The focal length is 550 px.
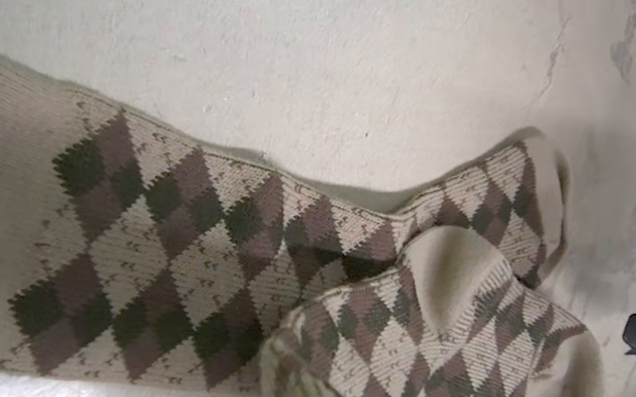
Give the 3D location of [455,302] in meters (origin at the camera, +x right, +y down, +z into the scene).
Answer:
(0.062, 0.045, 0.252)

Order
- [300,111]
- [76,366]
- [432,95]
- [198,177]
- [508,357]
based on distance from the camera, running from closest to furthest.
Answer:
[76,366], [198,177], [300,111], [432,95], [508,357]

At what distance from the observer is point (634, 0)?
1.176ft

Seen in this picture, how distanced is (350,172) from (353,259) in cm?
3.3

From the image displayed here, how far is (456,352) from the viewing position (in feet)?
0.848

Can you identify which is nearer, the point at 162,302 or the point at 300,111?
the point at 162,302

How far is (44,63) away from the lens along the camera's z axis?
0.152 metres

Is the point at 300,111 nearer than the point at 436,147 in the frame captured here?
Yes

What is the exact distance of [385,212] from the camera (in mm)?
234

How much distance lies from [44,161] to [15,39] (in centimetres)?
3.1

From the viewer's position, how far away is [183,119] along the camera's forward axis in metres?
0.177

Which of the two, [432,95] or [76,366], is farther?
[432,95]

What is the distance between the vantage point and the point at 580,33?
1.052 feet

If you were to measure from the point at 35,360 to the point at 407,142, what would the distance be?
0.160 meters

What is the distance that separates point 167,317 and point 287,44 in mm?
97

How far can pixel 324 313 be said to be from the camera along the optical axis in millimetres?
209

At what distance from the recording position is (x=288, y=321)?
0.201 metres

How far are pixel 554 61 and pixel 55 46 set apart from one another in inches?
9.97

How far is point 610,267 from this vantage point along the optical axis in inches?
14.35

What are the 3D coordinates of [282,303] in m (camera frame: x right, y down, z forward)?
(-0.013, 0.037, 0.202)

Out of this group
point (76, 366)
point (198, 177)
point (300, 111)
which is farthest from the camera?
point (300, 111)

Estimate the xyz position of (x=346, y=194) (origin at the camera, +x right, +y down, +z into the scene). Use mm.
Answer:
(11, -1, 221)

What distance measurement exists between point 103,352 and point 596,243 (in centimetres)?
30.5
